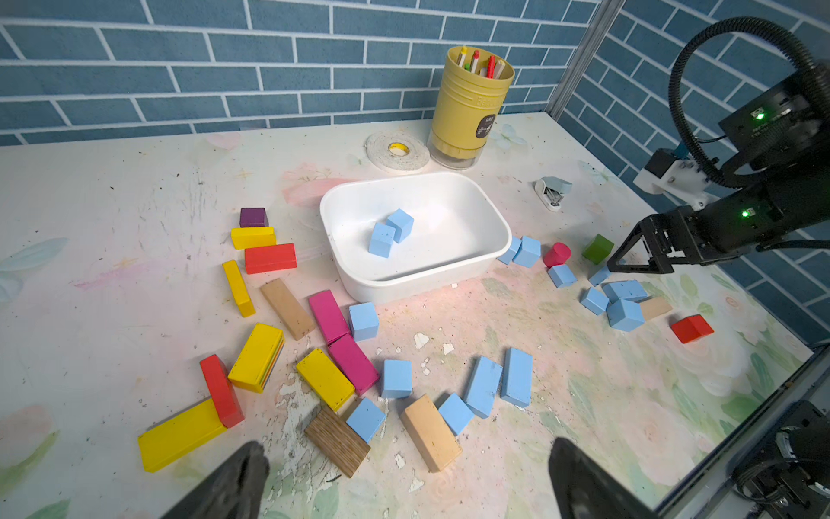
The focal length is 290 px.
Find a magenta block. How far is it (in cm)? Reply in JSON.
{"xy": [347, 354], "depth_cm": 31.6}
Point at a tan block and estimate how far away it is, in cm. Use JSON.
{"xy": [428, 429], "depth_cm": 27.7}
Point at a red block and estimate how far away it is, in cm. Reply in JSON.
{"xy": [220, 388], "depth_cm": 26.4}
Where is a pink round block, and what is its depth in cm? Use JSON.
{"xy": [557, 254], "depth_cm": 44.4}
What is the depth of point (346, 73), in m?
0.542
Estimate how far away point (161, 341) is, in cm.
30.2
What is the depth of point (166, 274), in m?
0.341
